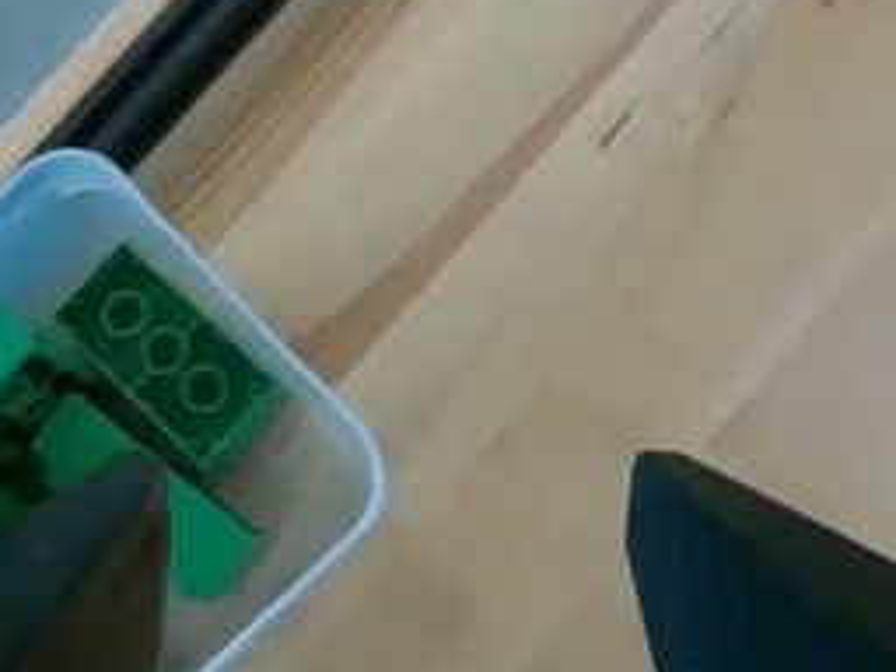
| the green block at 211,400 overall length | 2.6 inches |
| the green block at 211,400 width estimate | 1.2 inches |
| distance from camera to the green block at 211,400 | 12.4 inches |
